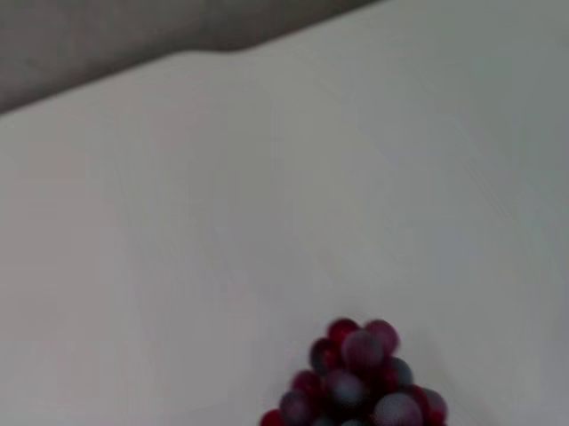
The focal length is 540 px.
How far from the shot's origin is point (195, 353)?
1.094 feet

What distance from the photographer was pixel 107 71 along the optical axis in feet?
1.398

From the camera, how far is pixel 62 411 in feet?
1.052

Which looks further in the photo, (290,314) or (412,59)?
(412,59)

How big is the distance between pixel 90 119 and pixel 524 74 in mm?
324

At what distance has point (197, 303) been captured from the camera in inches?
13.76

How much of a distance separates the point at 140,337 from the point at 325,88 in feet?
0.730

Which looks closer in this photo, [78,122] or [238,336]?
[238,336]

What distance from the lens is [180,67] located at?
1.383 ft

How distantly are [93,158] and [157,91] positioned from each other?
70 mm

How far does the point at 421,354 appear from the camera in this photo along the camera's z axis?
32.1 centimetres

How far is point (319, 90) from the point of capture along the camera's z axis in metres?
0.409

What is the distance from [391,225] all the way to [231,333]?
0.128 meters

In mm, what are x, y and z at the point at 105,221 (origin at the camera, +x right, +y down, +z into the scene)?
(-122, 4, 383)

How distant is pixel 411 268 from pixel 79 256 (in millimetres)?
222

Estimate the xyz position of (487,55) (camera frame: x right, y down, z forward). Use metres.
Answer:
(0.157, -0.120, 0.410)

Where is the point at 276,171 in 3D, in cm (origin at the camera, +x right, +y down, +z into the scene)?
(-0.2, -3.2, 39.0)

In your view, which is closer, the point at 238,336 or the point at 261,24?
the point at 238,336

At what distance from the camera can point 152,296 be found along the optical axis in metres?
0.354

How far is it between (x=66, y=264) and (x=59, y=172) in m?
0.074

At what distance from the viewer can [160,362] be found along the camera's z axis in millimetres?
332
